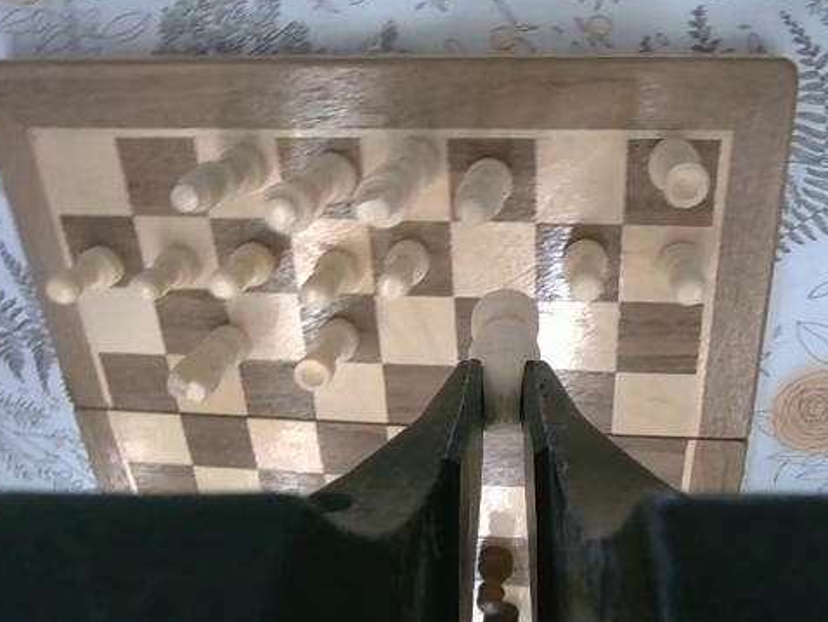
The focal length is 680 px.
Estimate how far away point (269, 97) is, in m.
0.233
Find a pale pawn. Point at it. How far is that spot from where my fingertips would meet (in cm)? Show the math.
Where the fingertips would meet: at (499, 379), depth ≈ 14.9 cm
Pale pawn: at (97, 267), depth ≈ 25.6 cm
Ahead = object depth - fingertip depth = 25.6 - 14.9 = 10.7 cm
Right of the fingertips ≈ -15.4 cm
Down from the fingertips ≈ -2.8 cm
Total distance = √(ahead² + right² + down²) = √(10.7² + (-15.4)² + (-2.8)²) = 19.0 cm
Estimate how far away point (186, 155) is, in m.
0.244
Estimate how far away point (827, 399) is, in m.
0.287
